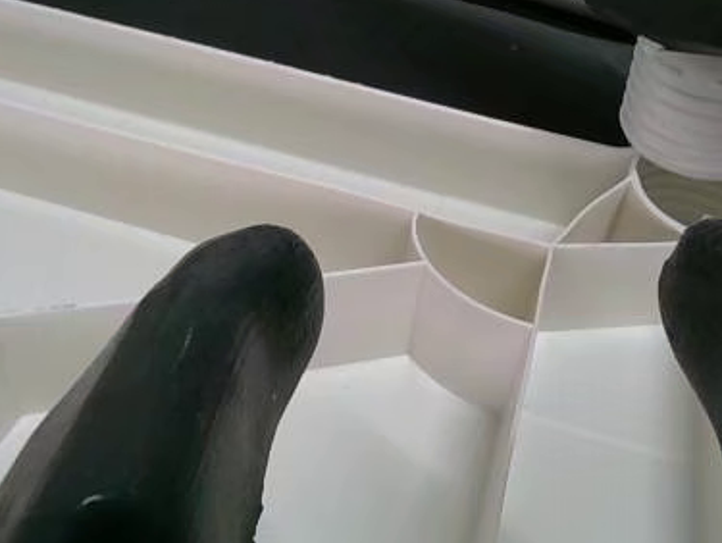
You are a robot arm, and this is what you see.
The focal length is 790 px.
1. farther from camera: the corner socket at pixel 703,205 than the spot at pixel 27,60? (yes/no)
no
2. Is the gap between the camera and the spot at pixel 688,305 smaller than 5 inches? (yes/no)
yes
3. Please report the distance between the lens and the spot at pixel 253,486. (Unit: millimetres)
78
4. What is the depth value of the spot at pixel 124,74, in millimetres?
255
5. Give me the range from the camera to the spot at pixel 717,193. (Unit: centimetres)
21.9
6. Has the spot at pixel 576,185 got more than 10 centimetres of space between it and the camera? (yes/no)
yes
